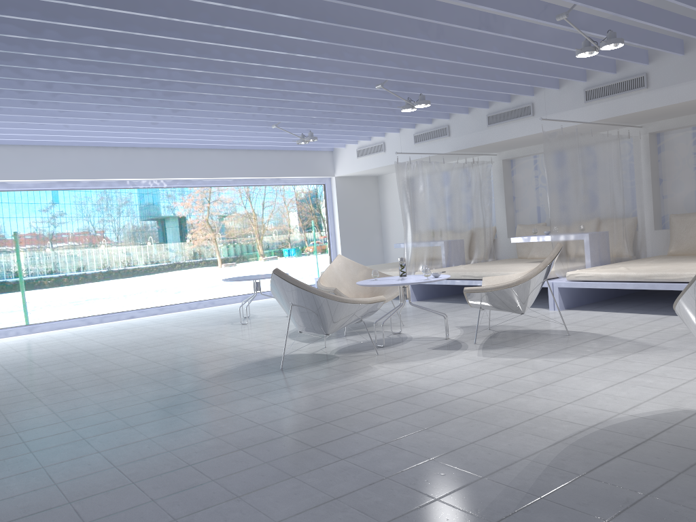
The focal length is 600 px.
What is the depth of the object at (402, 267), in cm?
529.8
